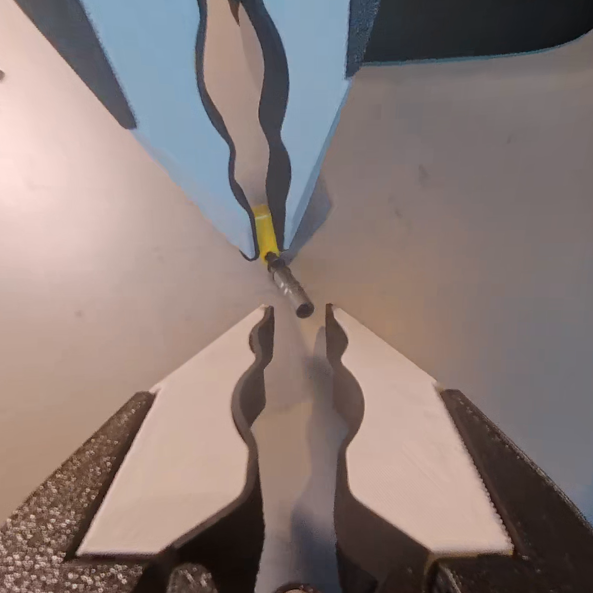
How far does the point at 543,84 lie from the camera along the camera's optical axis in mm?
204

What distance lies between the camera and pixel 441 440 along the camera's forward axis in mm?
79

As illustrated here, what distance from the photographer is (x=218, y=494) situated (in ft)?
0.222

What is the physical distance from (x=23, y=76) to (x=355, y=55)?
0.574 ft

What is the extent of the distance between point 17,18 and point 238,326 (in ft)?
0.703

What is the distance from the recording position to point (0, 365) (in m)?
0.168

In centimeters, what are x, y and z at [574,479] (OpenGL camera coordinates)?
(10.4, -7.0, -14.3)

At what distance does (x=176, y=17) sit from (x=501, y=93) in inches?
6.24

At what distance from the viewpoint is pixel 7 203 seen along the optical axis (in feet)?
0.636

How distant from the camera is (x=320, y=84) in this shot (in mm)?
128

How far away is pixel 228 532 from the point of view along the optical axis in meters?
0.063

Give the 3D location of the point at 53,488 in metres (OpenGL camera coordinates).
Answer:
(-0.043, -0.034, -0.069)

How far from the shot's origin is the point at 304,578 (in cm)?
13.5

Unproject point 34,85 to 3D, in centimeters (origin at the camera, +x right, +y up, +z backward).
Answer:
(-12.3, 9.5, -21.5)

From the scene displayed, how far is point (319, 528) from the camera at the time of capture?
0.141m
